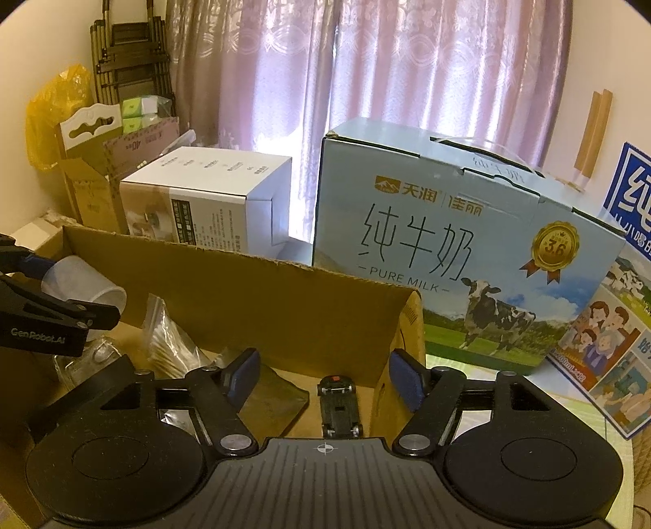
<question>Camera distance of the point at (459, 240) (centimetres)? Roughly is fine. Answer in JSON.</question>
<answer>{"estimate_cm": 22}</answer>
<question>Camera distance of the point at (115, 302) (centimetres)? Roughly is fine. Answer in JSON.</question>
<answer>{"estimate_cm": 19}</answer>
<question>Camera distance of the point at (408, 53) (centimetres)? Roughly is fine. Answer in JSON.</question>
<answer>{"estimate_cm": 84}</answer>
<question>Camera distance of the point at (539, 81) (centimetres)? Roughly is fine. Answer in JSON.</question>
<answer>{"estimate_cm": 65}</answer>
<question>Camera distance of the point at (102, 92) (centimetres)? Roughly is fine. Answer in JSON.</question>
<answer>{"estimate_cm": 95}</answer>
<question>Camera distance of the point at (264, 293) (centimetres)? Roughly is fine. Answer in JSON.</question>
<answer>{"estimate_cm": 22}</answer>
